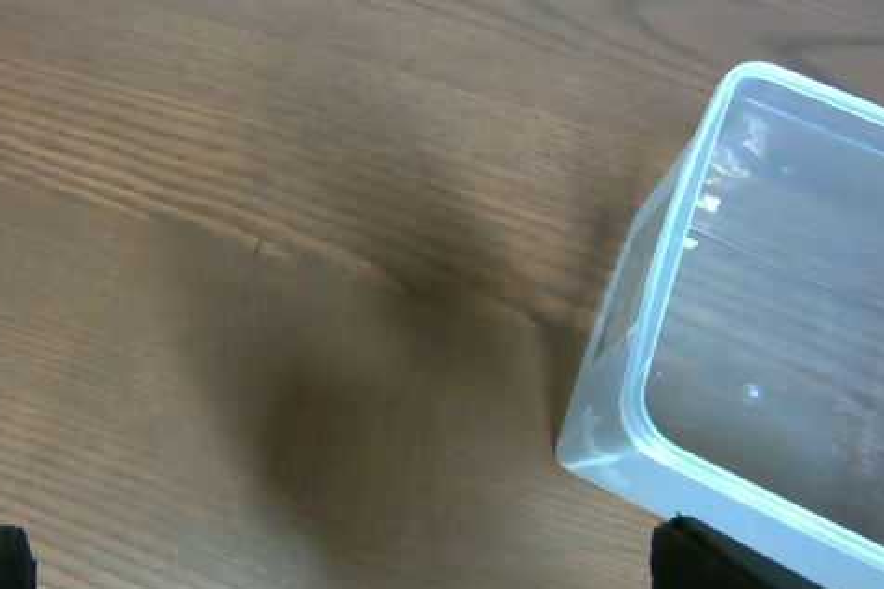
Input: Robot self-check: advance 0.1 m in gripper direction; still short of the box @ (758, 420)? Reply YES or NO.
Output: YES
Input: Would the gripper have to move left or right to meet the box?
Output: right
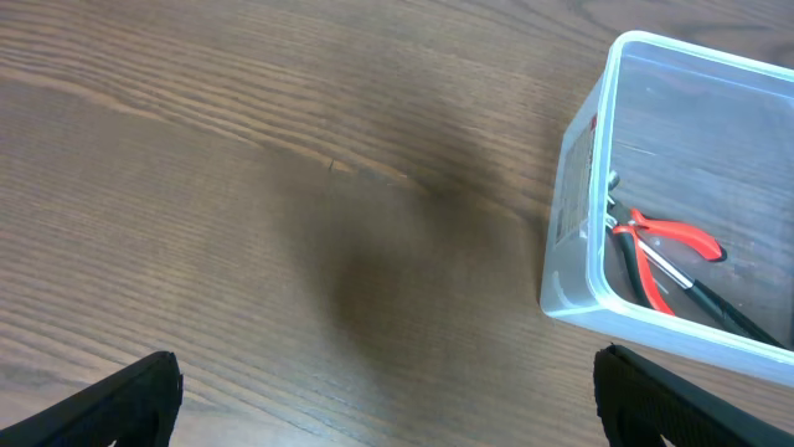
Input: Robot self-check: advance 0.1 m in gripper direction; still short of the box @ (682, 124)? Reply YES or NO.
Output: YES
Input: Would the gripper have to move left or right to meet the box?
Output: right
